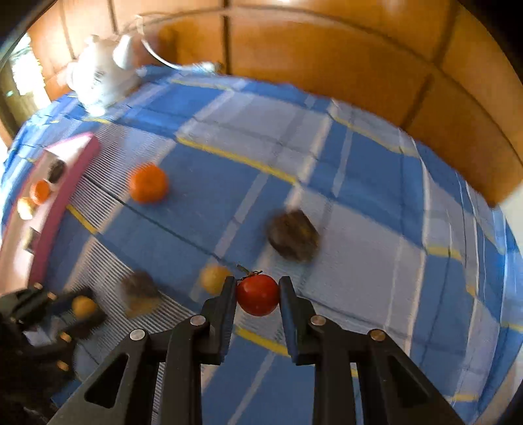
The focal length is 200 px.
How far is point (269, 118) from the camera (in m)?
0.25
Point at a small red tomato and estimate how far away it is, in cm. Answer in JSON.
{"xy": [258, 291], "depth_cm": 10.6}
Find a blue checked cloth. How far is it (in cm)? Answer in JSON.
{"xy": [416, 260], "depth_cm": 17.3}
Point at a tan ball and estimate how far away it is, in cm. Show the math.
Position in the image: (213, 275)
Edge pixels: (205, 290), (221, 265)
Size in pixels = √((221 − 205)² + (290 − 265)²) = 30 px
Physical size ≈ 2.2 cm
Depth = focal length × physical size / size in pixels = 200 × 2.2 / 30 = 14.7 cm
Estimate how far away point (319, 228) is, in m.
0.18
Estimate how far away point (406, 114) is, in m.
0.26
